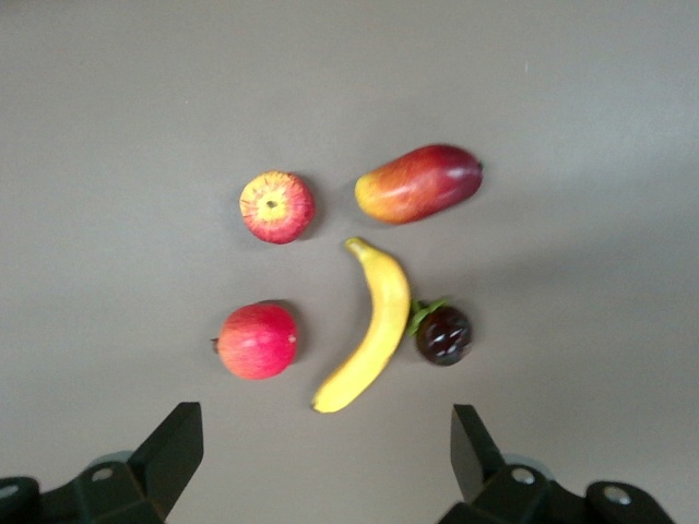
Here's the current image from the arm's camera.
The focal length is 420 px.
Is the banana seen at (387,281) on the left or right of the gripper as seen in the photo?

Right

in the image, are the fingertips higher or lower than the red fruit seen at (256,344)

Lower

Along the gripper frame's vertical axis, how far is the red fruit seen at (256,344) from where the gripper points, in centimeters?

Down 3.3 cm

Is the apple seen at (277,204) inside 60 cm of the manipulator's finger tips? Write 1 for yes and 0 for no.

1

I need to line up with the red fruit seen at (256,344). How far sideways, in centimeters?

Left 8.2 cm

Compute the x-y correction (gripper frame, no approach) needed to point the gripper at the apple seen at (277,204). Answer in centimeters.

Left 5.9 cm; up 9.9 cm

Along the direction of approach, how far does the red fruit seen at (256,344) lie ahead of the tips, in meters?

0.237 m

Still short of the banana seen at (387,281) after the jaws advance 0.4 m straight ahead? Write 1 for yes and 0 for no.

0

